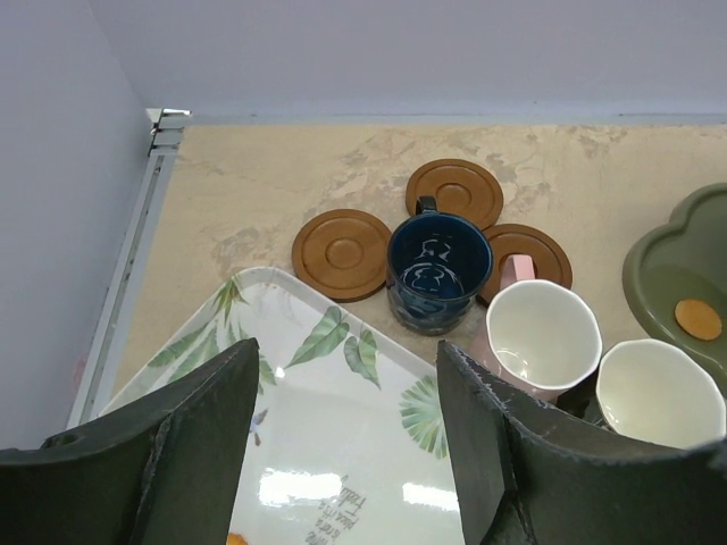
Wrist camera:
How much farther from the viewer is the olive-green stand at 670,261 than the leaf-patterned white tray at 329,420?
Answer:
That's about 7.6 cm.
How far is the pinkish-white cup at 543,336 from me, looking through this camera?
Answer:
The pinkish-white cup at 543,336 sits about 34.8 cm away.
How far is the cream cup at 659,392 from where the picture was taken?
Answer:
Its depth is about 31.2 cm.
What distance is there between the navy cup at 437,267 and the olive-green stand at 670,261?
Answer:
25.2 cm or so.
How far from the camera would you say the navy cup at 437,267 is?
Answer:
Estimated at 42.9 cm.
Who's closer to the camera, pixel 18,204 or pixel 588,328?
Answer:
The nearer one is pixel 588,328.
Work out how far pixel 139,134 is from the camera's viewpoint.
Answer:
Depth: 57.1 cm.
